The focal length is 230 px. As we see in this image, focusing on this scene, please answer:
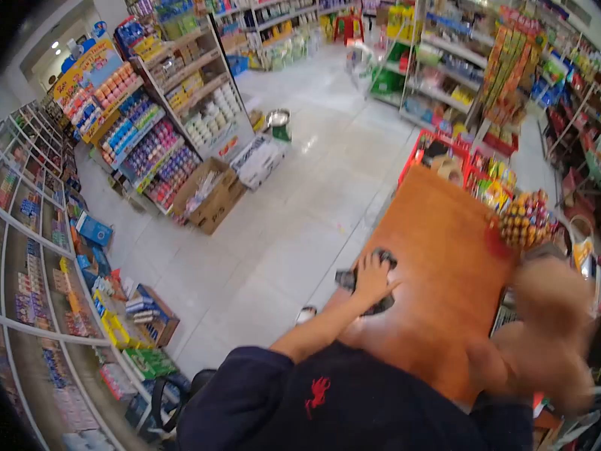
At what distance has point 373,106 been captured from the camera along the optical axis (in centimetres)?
185.7

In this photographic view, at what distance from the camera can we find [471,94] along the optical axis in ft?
3.520

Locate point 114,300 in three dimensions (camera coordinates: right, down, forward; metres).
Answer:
(-1.390, 0.539, 1.223)

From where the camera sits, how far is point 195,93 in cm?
116.1

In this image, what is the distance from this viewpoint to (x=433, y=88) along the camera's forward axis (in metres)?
1.197

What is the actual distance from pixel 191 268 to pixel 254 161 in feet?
2.880

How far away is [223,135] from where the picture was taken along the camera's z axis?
4.881 ft

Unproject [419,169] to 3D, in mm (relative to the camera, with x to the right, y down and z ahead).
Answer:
(406, -194, 704)

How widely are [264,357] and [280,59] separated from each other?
291.4cm

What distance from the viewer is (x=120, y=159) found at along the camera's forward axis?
0.979 meters

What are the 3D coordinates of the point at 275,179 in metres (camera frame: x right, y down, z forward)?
(-0.185, -0.335, 1.662)

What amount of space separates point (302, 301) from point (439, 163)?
40.35 inches

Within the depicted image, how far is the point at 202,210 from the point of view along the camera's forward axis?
1.339 meters

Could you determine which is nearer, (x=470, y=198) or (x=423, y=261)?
(x=423, y=261)

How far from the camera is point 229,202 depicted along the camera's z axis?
5.149ft

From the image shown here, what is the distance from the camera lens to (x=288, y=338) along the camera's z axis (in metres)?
0.376

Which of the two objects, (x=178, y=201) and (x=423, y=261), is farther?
(x=178, y=201)

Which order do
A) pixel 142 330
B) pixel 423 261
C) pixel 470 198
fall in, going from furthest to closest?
pixel 142 330 > pixel 470 198 > pixel 423 261

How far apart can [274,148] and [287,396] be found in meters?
1.644

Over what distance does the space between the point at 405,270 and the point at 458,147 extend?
69.0 cm

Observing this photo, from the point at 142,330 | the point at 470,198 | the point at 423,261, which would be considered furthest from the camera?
the point at 142,330

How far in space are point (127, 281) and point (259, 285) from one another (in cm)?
126.9
